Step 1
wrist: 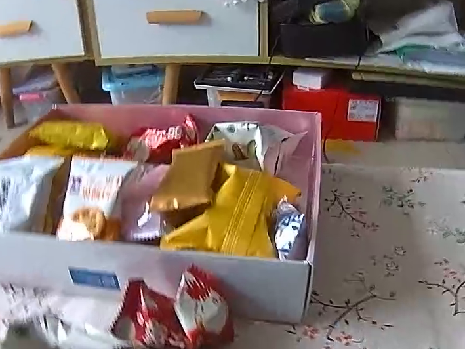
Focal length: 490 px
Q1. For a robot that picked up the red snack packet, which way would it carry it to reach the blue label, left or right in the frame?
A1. left

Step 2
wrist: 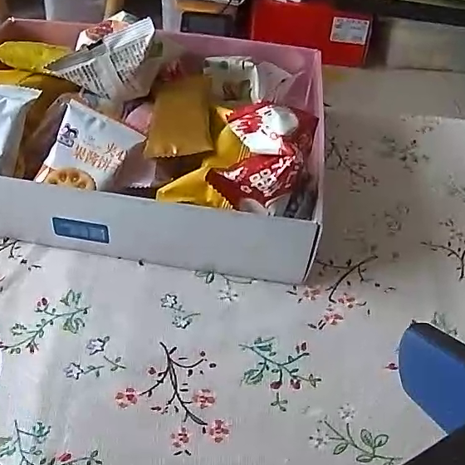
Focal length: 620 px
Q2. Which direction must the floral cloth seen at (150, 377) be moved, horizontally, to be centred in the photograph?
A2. right

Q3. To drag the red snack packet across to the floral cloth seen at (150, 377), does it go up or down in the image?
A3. down

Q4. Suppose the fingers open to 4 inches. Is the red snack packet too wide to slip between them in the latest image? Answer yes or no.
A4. no

